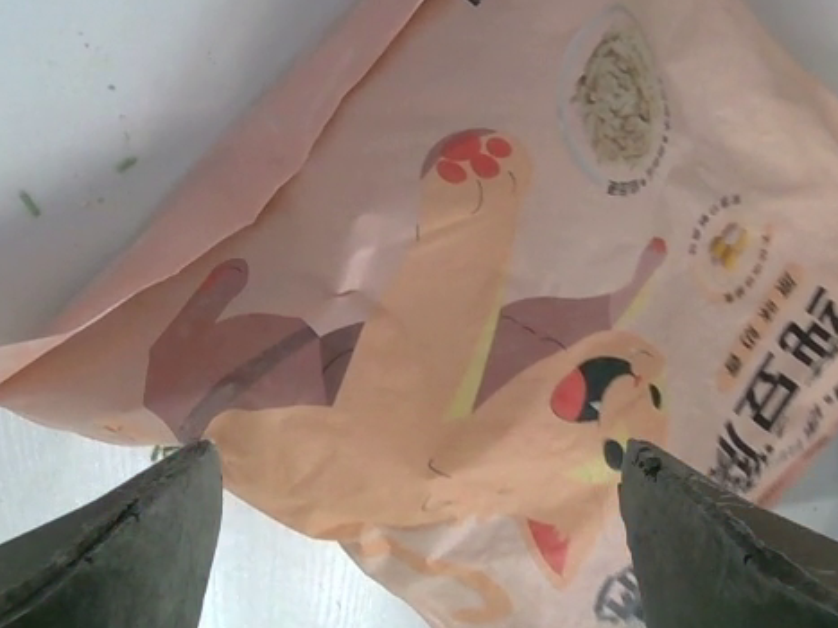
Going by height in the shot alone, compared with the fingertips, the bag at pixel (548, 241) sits higher.
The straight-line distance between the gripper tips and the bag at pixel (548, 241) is 10.6 centimetres.
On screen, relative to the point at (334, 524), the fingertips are higher.
